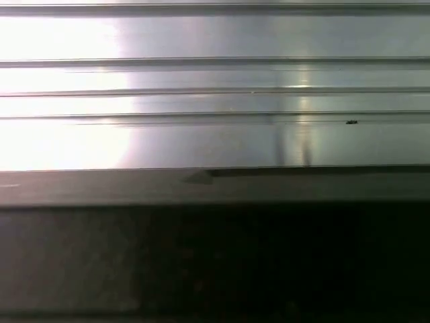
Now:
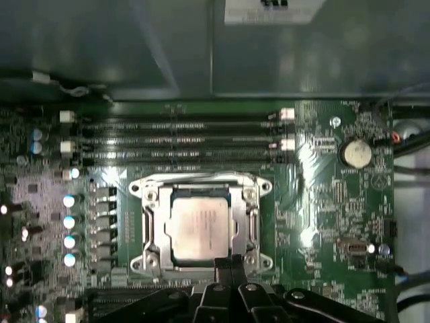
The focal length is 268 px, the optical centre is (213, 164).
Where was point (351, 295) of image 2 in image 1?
out of view
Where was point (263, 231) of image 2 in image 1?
out of view
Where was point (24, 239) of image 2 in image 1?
out of view
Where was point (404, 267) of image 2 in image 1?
out of view
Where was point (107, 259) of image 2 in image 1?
out of view
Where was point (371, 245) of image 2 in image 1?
out of view
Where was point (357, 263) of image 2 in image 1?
out of view
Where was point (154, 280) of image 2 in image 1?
out of view
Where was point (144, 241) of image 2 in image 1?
out of view
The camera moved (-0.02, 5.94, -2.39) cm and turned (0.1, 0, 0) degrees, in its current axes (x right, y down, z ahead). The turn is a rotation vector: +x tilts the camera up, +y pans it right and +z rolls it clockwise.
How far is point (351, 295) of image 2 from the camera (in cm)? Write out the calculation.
In image 1: out of view, so can't triangulate
Depth ≈ 19.5 cm
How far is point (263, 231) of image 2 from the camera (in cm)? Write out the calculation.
In image 1: out of view, so can't triangulate
Depth ≈ 19.4 cm
